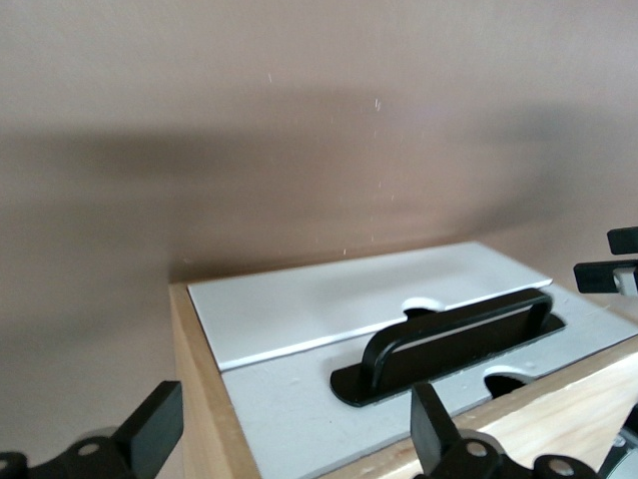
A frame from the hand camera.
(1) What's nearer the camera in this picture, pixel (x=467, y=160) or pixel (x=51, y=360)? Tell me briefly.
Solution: Closer: pixel (x=51, y=360)
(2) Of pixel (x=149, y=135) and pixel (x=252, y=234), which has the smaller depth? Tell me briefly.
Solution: That's pixel (x=149, y=135).
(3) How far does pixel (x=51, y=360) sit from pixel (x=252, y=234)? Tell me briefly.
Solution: Roughly 17.8 cm in a straight line.
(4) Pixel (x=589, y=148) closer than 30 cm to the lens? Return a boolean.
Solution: False
